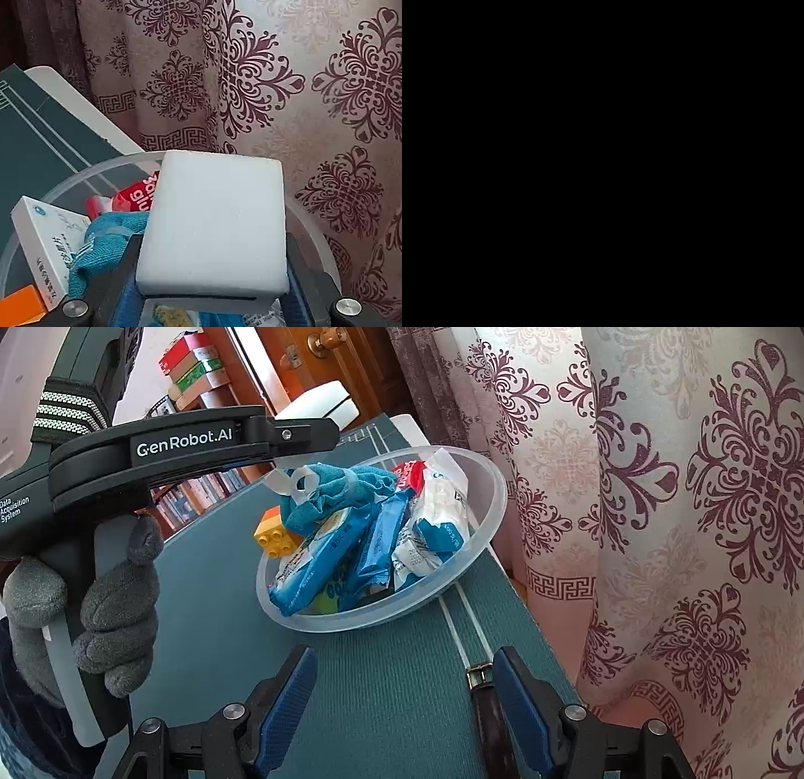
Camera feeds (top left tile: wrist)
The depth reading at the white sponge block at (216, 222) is 0.105 m.
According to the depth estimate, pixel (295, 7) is 0.239 m from the camera.
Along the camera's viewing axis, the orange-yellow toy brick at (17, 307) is 0.152 m out.
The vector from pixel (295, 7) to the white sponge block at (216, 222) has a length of 0.206 m.
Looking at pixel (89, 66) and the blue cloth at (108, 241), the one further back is pixel (89, 66).
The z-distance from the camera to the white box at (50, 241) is 0.186 m.
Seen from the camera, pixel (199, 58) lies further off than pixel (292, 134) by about 0.229 m.
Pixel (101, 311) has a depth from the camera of 0.078 m.
